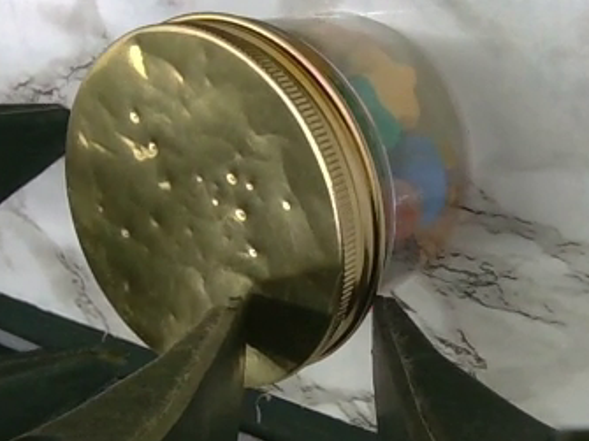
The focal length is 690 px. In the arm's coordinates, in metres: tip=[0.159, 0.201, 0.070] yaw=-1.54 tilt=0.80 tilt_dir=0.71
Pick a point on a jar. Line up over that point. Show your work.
Jar: pixel (271, 164)
Going straight down, the gripper lands at: (308, 316)
Offset right in the image ~ -0.001 m
Offset up in the image ~ 0.035 m
Image right, in the arm's axes = (cos(yaw), sin(yaw)) = (cos(-1.54), sin(-1.54)) = (0.031, -1.000)
Image up, in the arm's axes = (-sin(yaw), cos(yaw)) = (1.000, 0.031)
Move = offset right * image right + offset up * image up = -0.001 * (0.031, -1.000) + 0.035 * (1.000, 0.031) = (0.035, 0.002) m
Target = tip + move = (0.159, 0.201) + (0.035, 0.002) = (0.194, 0.203) m
Length of the move = sqrt(0.035**2 + 0.002**2) = 0.035 m
Lined up before the move (within 0.02 m)? 0.035 >= 0.02, so no
